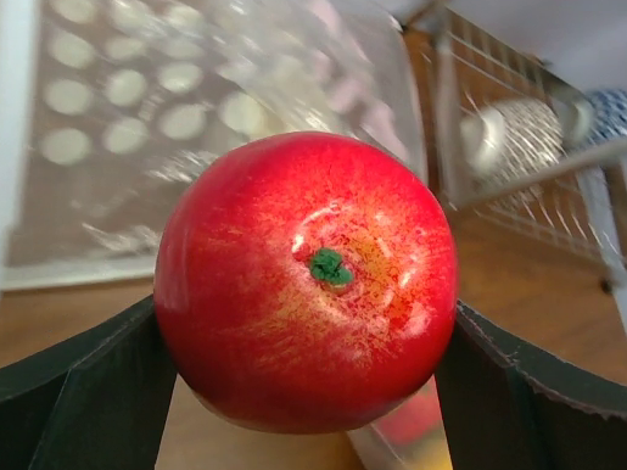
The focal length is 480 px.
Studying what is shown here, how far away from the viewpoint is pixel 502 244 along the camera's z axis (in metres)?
0.582

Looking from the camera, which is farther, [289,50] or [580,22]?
[580,22]

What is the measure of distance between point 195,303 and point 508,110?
448 millimetres

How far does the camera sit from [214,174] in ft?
0.350

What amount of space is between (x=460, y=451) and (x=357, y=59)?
264mm

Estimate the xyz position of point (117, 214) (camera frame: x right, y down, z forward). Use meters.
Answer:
(-0.126, -0.013, 0.311)

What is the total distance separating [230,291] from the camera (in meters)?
0.094

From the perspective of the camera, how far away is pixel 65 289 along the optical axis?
0.320 meters

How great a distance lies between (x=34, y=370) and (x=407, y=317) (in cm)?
7.0

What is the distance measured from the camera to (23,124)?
234 mm

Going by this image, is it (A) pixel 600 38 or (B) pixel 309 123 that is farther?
(A) pixel 600 38

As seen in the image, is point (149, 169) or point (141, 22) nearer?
point (149, 169)

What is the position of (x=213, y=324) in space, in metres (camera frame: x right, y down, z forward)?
(-0.020, 0.018, 0.095)

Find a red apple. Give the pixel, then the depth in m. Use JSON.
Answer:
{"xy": [308, 280], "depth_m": 0.094}

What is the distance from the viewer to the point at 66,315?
0.317 metres

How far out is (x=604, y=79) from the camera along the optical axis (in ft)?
2.387

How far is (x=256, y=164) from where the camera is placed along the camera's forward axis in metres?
0.102

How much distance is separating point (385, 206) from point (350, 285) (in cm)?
2.0
